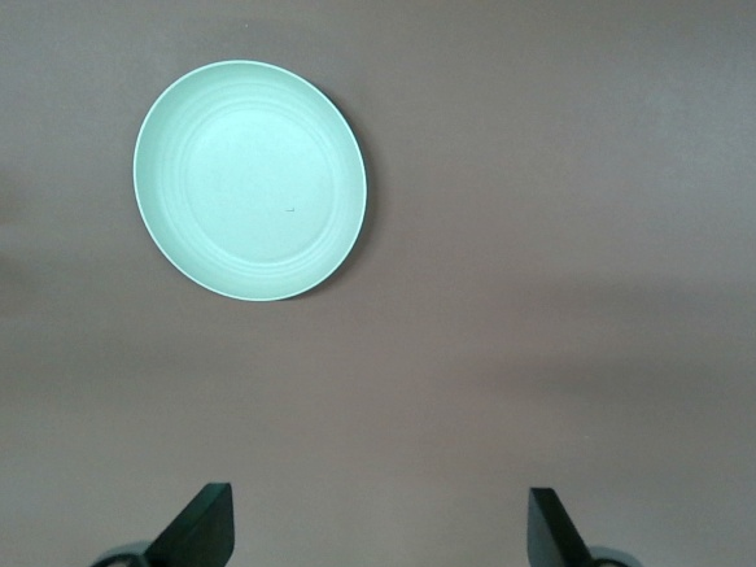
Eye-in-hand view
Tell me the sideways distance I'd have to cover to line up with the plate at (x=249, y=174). left 15.4 cm
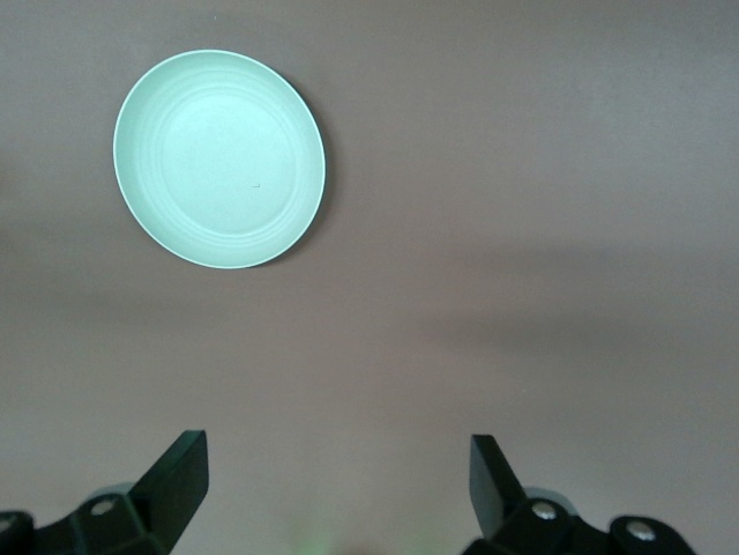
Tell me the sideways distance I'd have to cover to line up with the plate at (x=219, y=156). left 15.3 cm
